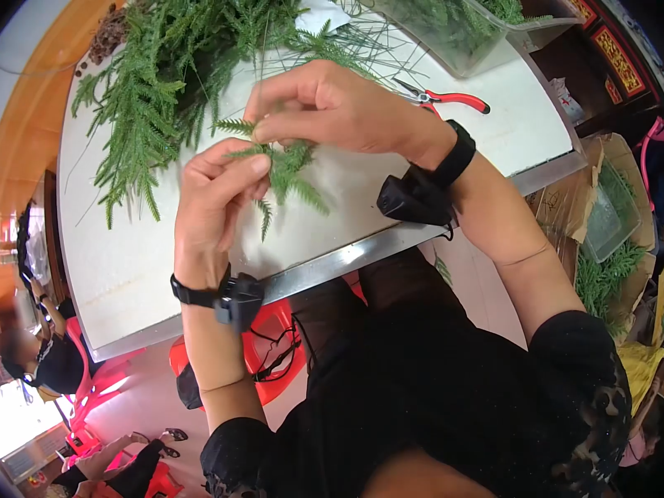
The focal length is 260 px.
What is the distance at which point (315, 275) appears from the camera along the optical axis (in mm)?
284

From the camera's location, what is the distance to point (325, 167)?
27.4 centimetres

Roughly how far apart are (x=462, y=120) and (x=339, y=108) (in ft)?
0.676

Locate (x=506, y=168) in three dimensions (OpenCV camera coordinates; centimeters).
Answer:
(22.0, -10.2, 25.2)

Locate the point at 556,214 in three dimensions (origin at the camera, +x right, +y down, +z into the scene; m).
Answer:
(0.714, -0.114, 0.563)

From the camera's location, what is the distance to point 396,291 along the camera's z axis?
487mm

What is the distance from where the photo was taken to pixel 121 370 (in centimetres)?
120.7

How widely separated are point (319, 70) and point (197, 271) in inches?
7.47

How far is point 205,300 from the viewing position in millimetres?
230

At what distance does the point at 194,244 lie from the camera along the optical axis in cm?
18.8

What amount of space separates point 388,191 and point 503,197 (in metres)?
0.112

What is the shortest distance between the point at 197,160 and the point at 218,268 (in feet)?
0.335

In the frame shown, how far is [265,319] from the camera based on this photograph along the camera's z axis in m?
0.821

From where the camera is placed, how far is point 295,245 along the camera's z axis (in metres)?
0.283

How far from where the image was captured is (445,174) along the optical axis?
0.180 m

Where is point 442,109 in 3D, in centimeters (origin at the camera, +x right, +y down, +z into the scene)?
(13.5, -17.0, 25.4)
